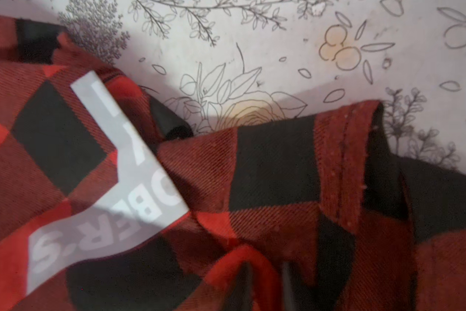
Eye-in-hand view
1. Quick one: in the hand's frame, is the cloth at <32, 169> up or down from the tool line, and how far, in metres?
0.024 metres up
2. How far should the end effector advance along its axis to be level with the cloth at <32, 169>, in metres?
0.033 metres
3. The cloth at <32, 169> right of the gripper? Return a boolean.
False
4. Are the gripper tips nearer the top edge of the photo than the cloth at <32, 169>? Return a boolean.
False
